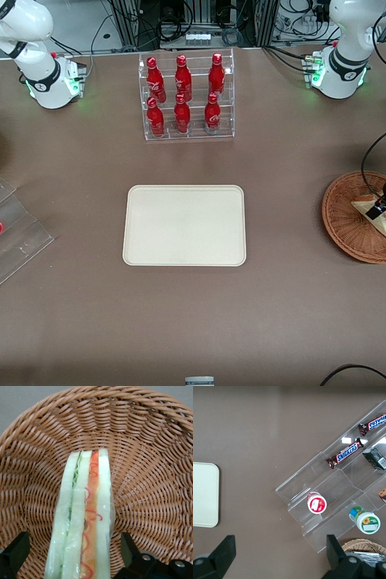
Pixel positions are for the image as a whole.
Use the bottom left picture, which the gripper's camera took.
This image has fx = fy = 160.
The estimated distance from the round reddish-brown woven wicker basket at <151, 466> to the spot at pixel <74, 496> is 11 cm.
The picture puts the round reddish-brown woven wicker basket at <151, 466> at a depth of 21 cm.
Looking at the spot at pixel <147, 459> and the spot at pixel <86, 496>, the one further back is the spot at pixel <147, 459>.
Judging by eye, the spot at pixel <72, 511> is 14 cm from the camera.
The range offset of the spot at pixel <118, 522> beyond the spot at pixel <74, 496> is 7 cm.
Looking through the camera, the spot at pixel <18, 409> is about 21 cm away.
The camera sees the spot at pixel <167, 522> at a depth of 21 cm.
